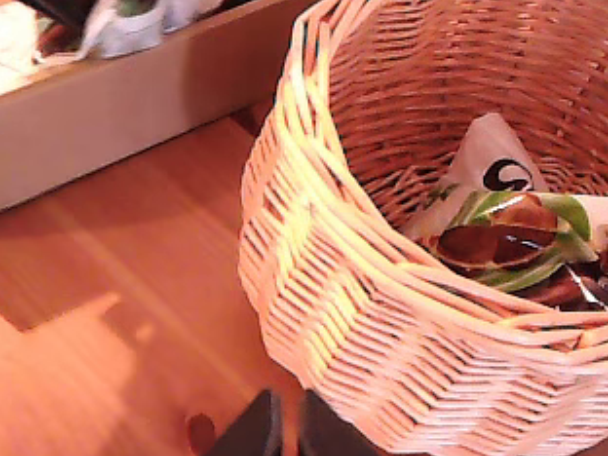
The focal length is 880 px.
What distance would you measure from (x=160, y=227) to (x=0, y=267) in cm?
7.1

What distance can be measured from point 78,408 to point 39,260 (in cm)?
7.2

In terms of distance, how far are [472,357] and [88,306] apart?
0.178 meters

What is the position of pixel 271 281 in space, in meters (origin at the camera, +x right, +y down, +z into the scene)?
(-0.011, 0.018, 0.302)

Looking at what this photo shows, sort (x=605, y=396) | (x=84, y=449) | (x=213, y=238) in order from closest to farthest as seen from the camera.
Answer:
1. (x=605, y=396)
2. (x=84, y=449)
3. (x=213, y=238)

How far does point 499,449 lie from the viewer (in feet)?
0.980

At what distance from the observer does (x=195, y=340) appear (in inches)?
14.35

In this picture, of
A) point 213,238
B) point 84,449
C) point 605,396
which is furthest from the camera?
point 213,238

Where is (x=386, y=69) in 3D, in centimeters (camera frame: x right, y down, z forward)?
(3.4, -6.6, 36.7)

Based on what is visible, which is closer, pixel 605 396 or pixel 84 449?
pixel 605 396

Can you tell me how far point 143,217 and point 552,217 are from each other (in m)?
0.177

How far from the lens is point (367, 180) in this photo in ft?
1.323

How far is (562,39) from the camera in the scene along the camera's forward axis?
385 mm

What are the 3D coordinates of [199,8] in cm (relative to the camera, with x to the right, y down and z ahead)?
(-4.5, -9.4, 37.8)

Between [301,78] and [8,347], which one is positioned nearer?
[301,78]

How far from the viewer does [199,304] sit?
0.374m

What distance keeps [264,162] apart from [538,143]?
0.588 ft

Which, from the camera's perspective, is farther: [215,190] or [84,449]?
[215,190]

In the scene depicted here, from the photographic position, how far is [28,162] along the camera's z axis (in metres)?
0.365

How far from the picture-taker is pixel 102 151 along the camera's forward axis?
39.0cm

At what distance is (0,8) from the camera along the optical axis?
17.88 inches

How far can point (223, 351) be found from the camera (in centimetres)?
36.3

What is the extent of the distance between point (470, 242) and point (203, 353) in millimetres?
117
